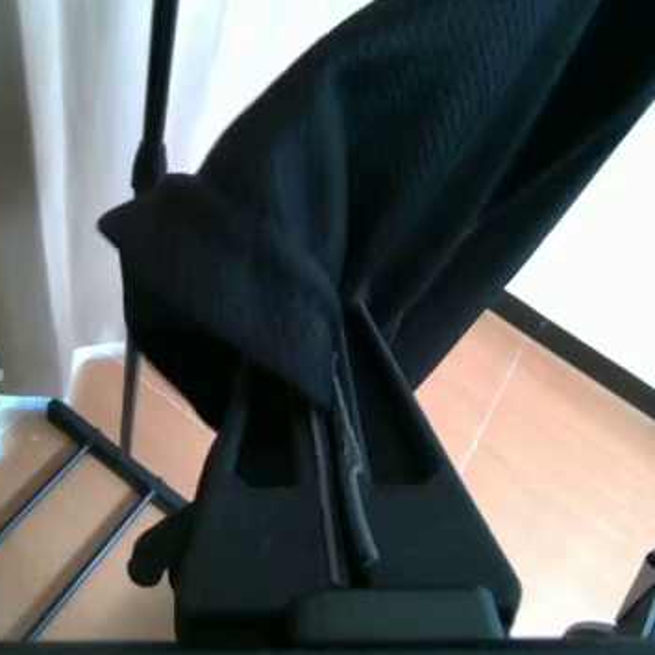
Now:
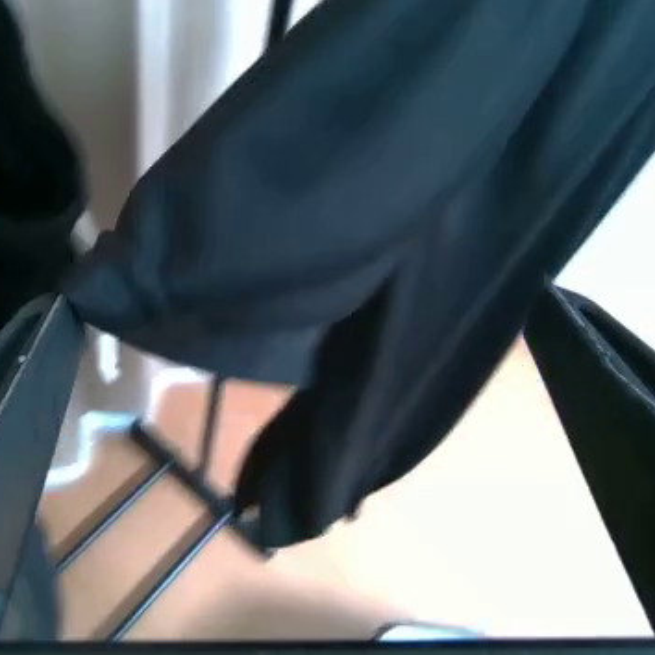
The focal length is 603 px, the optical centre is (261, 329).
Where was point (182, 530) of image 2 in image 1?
[106, 511]
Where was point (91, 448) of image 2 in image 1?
[7, 432]
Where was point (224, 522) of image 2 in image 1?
[149, 500]
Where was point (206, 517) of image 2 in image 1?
[130, 496]
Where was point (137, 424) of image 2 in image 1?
[53, 406]
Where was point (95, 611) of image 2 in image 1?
[16, 602]
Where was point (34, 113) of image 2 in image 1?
out of view
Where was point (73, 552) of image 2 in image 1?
out of view
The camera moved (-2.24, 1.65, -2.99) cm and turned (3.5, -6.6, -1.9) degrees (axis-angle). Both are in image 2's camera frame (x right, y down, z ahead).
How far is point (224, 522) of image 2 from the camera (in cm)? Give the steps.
Match in image 1: (149, 500)
Lens distortion: small
Corrected for the turn = (149, 500) rotated by (-3.5, 6.6, 1.9) degrees = (212, 535)
Parallax in y = 535 - 522 = 13 px
Pixels from centre = 535 - 329 = 206 px
Depth = (focal length * move down - pixels from centre * move ahead) / parallax = (603 * 1.65 - 206 * (-2.99)) / 13 = (994.95 - (-615.94)) / 13 = 1610.89 / 13 = 123.9 cm
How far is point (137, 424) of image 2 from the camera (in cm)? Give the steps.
Match in image 1: (53, 406)
Lens distortion: small
Corrected for the turn = (53, 406) rotated by (-3.5, 6.6, 1.9) degrees = (124, 435)
Parallax in x = 124 - 137 = -13 px
Pixels from centre = 124 - 261 = -137 px
Depth = (focal length * move right - pixels from centre * move ahead) / parallax = (603 * (-2.24) - (-137) * (-2.99)) / (-13) = (-1350.72 - 409.63) / (-13) = -1760.35 / (-13) = 135.4 cm
